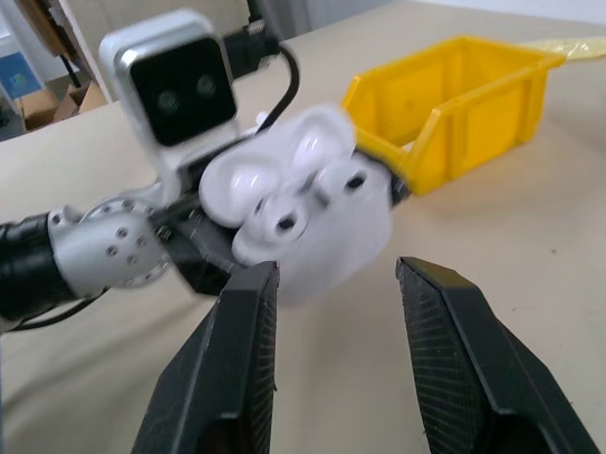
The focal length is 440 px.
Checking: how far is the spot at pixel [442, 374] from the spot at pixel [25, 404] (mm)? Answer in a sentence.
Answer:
The distance of the spot at pixel [442, 374] from the spot at pixel [25, 404] is about 297 mm.
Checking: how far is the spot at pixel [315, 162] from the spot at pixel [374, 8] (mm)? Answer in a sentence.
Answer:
The distance of the spot at pixel [315, 162] from the spot at pixel [374, 8] is about 850 mm.
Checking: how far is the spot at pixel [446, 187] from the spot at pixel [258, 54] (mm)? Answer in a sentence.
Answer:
The distance of the spot at pixel [446, 187] from the spot at pixel [258, 54] is about 212 mm.
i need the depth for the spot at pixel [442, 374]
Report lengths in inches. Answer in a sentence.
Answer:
From the viewpoint of this photo, the spot at pixel [442, 374] is 2.8 in away.
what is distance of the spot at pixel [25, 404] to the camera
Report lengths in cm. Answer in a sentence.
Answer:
The camera is separated from the spot at pixel [25, 404] by 27.5 cm.
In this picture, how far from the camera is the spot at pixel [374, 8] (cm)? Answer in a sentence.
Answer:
In camera coordinates, the spot at pixel [374, 8] has a depth of 87.4 cm.
